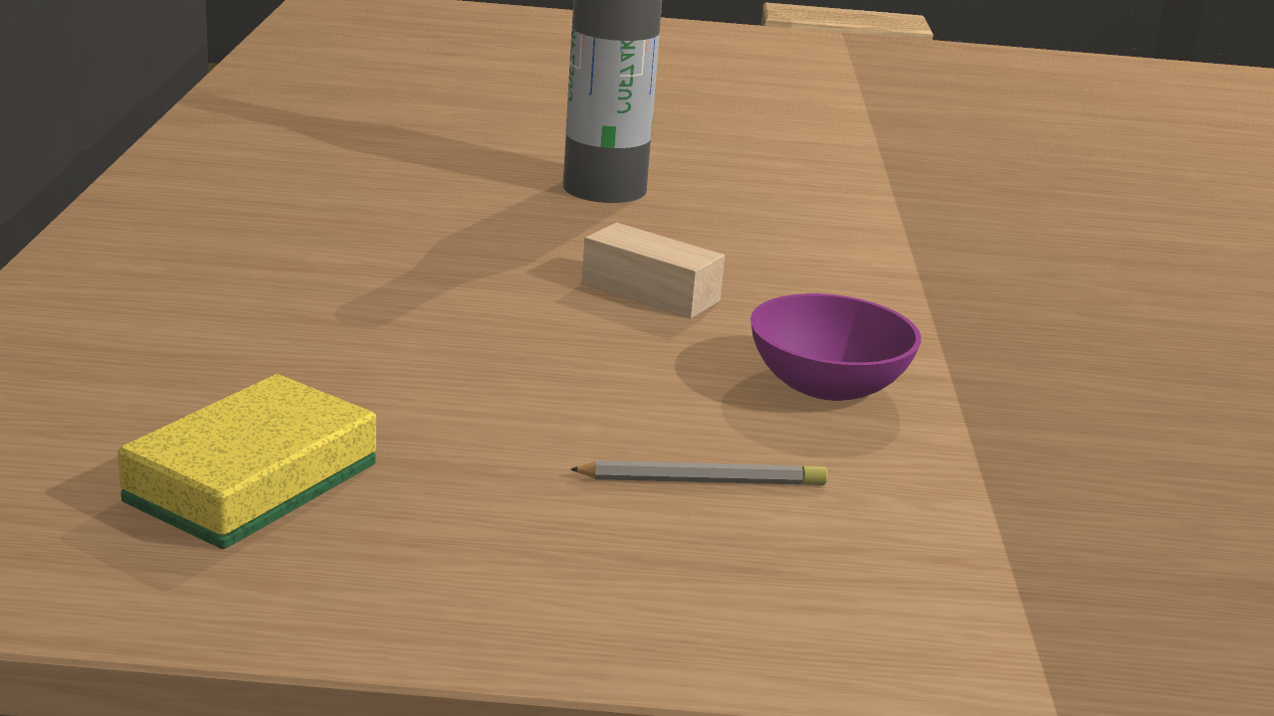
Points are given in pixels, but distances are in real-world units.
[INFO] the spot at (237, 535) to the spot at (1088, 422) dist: 45.1 cm
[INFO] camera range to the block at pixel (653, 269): 94.9 cm
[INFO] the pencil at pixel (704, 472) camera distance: 76.7 cm
